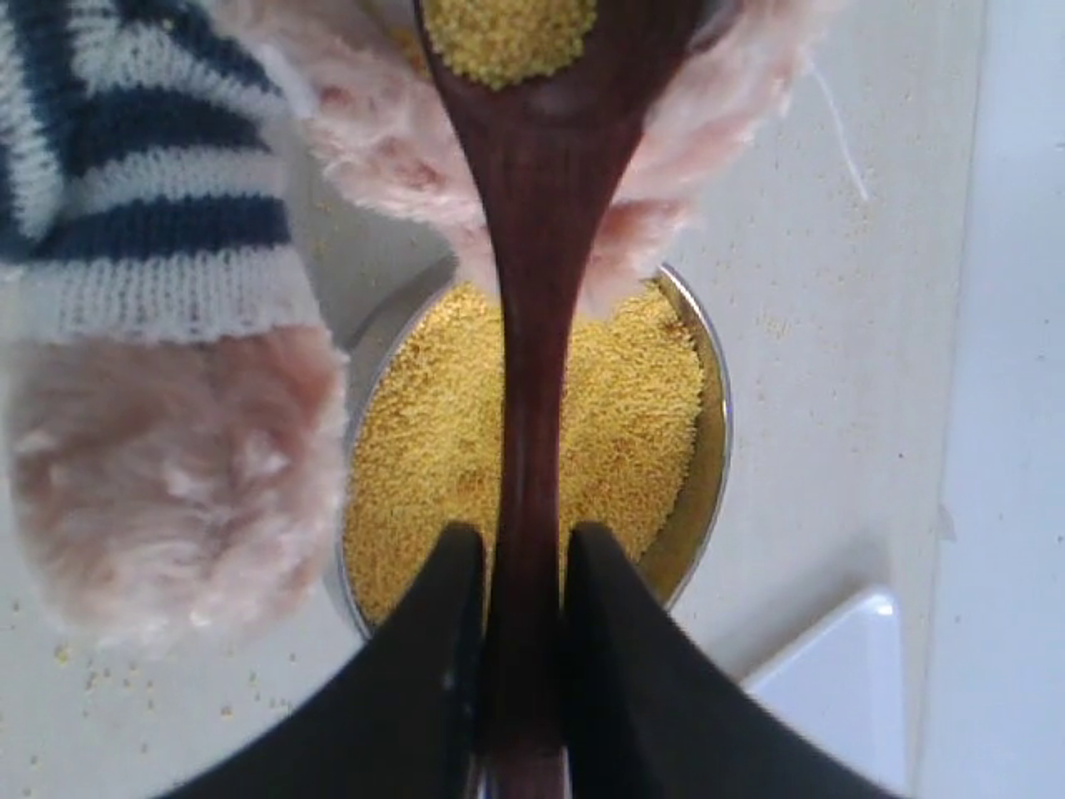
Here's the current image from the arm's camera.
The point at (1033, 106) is 2.8cm above the work surface.
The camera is 24.0cm above the work surface.
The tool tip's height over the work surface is 15.0cm.
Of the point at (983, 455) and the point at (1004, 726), the point at (1004, 726) is higher.
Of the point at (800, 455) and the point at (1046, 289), the point at (800, 455) is lower.
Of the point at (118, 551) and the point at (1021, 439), the point at (118, 551) is higher.
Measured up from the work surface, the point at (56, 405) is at 11.9cm.
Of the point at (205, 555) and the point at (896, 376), the point at (896, 376) is lower.
